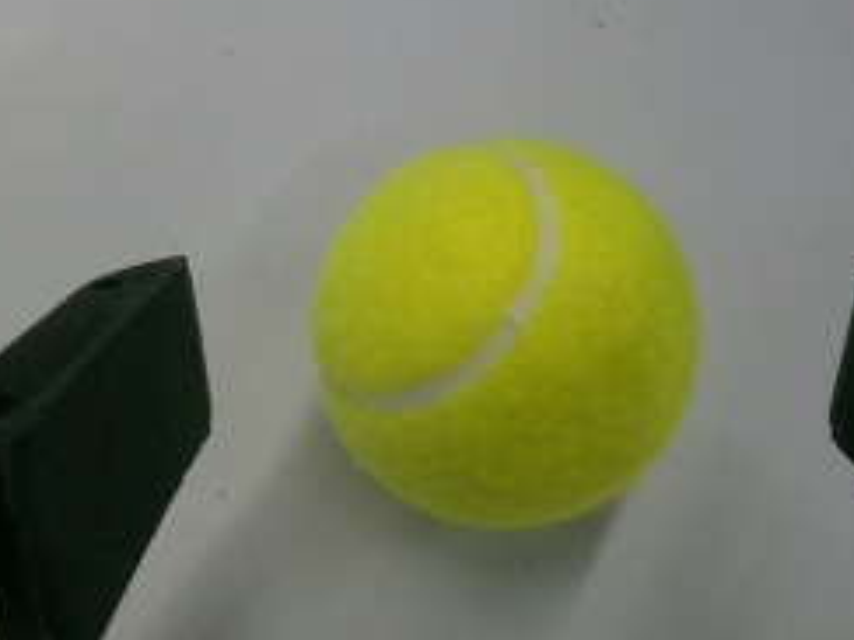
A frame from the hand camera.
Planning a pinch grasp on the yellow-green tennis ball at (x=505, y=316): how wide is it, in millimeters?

Roughly 60 millimeters.

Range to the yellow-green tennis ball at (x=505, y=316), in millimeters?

Roughly 105 millimeters.

